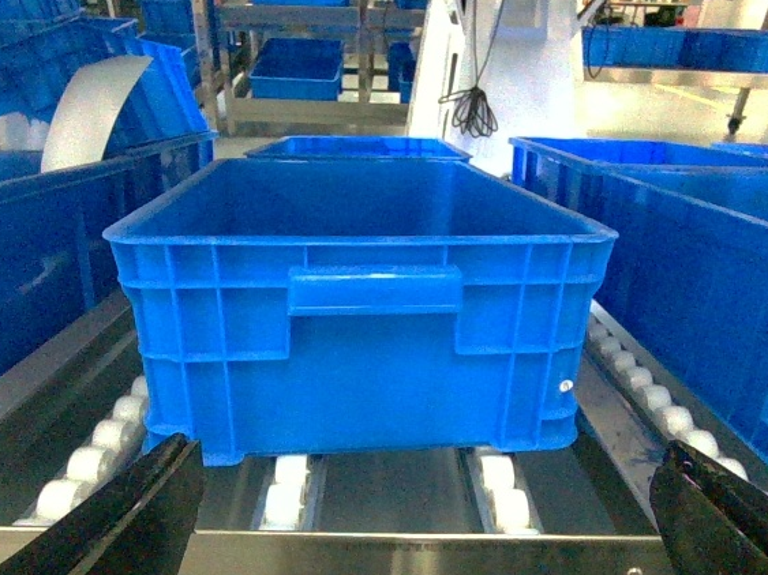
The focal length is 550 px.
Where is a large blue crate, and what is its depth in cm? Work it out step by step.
Location: (370, 303)
Edges: (135, 316), (591, 294)
Size in pixels = sqrt((591 - 135)^2 + (316 - 294)^2) = 457 px
Actual size ≈ 28.9 cm
Distance from the camera = focal length * actual size / size in pixels = 550 * 28.9 / 457 = 34.8 cm
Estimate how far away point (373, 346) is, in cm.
35.5
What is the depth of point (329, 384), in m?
0.365
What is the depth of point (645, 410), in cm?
49.6
